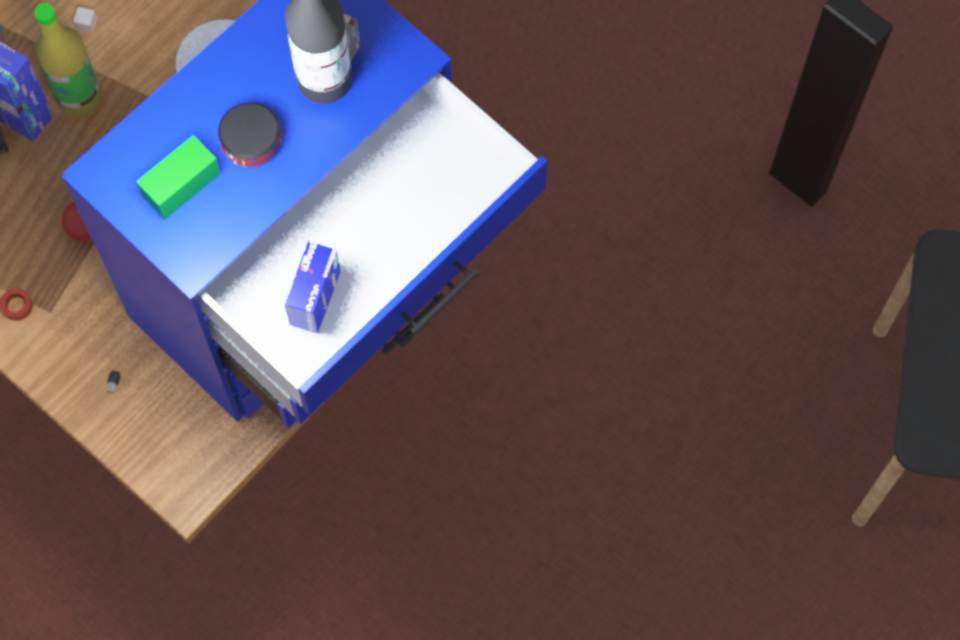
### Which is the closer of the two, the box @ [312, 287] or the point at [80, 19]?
The box @ [312, 287]

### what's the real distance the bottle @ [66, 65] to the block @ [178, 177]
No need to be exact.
2 feet

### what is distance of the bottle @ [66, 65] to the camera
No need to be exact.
11 feet

